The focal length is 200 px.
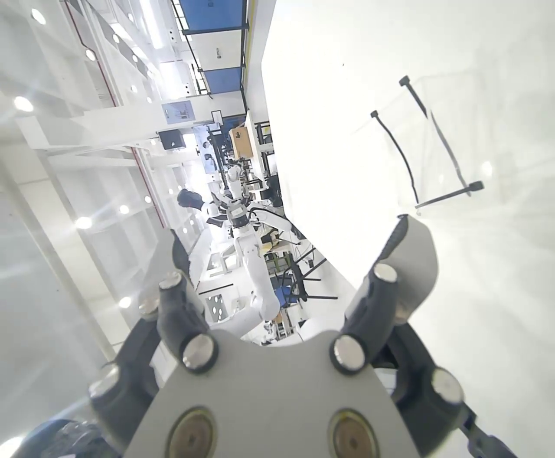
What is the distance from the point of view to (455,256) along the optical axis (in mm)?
165

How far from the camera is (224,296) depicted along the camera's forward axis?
4.31m

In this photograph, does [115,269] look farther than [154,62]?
No

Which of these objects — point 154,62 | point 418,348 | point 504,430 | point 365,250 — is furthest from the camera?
point 154,62

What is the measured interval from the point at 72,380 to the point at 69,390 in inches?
4.18

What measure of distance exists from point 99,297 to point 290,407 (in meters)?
4.32

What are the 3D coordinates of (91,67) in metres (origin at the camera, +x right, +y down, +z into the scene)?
(-3.502, -2.560, 3.348)

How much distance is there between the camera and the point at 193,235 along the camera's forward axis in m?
4.92

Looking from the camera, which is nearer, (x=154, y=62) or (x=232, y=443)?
(x=232, y=443)

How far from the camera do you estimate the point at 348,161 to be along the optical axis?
30.3 centimetres

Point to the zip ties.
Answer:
[399,152]

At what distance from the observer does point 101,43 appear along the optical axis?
3.25 meters

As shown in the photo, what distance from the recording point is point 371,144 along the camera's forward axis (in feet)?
0.79

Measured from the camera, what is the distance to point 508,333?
0.455 ft

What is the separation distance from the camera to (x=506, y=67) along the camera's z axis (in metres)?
0.11

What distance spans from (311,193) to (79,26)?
5.33 m

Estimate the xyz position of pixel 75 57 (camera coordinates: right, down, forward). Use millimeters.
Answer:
(-3518, -2548, 3101)

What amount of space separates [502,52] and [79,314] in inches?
172.32
